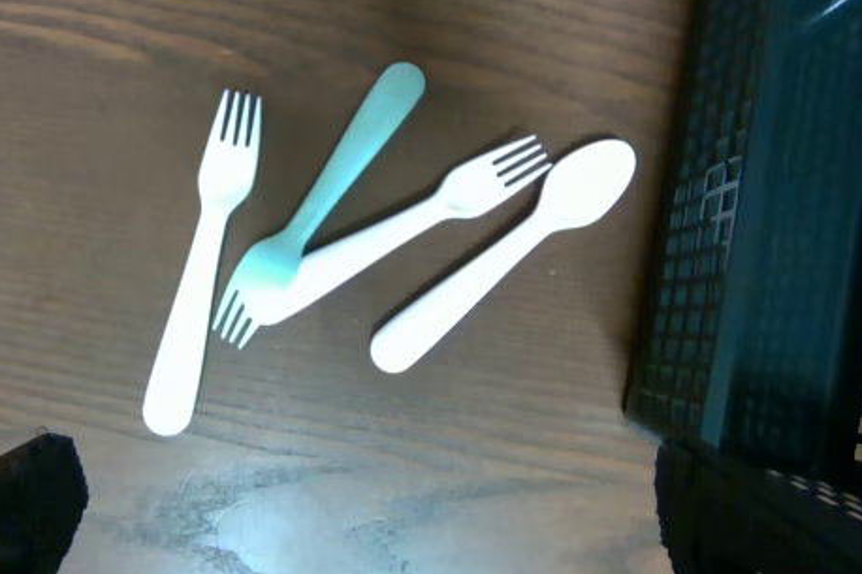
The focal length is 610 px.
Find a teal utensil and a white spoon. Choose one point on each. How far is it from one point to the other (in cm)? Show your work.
Teal utensil: at (268, 270), depth ≈ 28.5 cm
White spoon: at (590, 177), depth ≈ 30.0 cm
Offset in the image plane ≈ 16.2 cm
Depth offset = 30.0 − 28.5 = 1.5 cm
Total distance = √(offset in the image plane² + depth offset²) = √(16.2² + 1.5²) = 16.3 cm
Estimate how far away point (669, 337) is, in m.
0.270
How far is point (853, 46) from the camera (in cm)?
31.7
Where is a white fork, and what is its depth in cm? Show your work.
Position in the image: (234, 142)
Edges: (158, 434), (248, 94)
Size in the image = √((248 − 158)² + (434 − 94)²) = 352 px
True size ≈ 16.7 cm
Distance = focal length × true size ÷ size in the image = 610 × 16.7 ÷ 352 = 28.9 cm
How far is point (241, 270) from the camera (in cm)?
28.6
